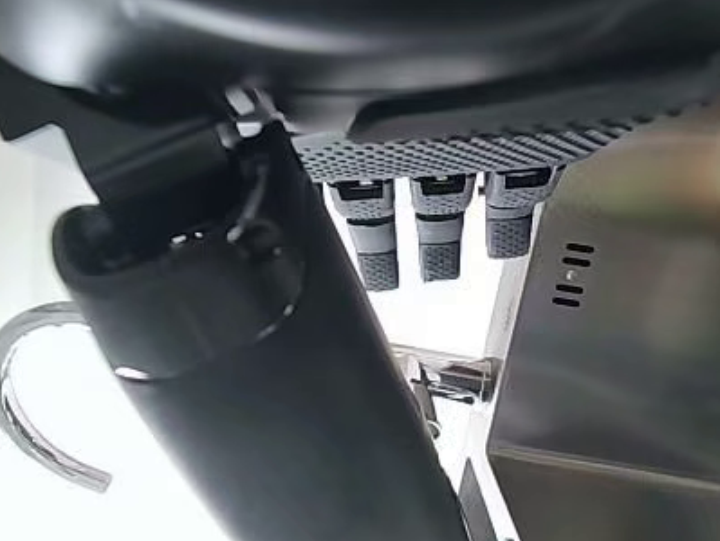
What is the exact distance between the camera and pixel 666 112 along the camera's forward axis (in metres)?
0.062

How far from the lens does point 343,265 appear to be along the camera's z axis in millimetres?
62

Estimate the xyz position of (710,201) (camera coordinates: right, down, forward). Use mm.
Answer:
(220, -43, 344)

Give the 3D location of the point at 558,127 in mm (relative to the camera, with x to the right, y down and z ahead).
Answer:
(22, -16, 62)

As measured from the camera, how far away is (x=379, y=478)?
64 mm

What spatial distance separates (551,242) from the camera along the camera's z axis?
14.34 inches

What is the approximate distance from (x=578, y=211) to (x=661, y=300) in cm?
8.2

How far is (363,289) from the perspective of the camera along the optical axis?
0.065 m

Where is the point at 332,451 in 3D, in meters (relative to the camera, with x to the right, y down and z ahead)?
(-0.003, 0.021, 0.061)

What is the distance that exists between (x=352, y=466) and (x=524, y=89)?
0.045m

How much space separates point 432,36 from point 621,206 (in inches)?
13.65

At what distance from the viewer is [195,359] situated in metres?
0.056

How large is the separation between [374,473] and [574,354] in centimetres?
34.6

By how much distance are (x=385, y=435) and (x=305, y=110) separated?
0.037 m

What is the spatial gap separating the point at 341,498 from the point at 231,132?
0.141 feet

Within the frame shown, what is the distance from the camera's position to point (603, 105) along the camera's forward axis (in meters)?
0.058

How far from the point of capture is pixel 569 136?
7.2 centimetres

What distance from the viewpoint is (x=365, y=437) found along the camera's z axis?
0.203 ft

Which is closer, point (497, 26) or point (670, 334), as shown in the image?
point (497, 26)

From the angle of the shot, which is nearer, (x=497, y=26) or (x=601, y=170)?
(x=497, y=26)
